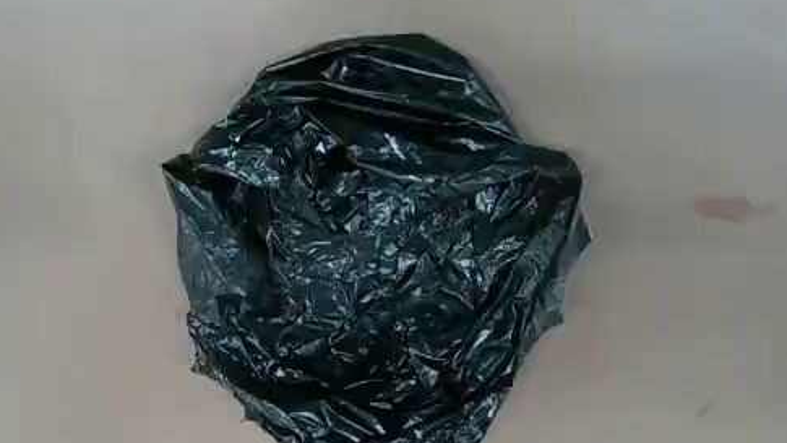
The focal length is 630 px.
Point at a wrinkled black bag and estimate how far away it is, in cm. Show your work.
Position in the image: (380, 245)
Endpoints: (227, 117), (509, 385)
Span in the image = √((509 - 227)² + (385 - 117)²) = 389 px
Real span ≈ 32.2 cm
Distance from the camera = focal length · real span / span in the image = 630 · 32.2 / 389 = 52.1 cm
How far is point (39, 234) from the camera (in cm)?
55.7
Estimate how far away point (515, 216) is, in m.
0.518
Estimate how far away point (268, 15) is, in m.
0.483
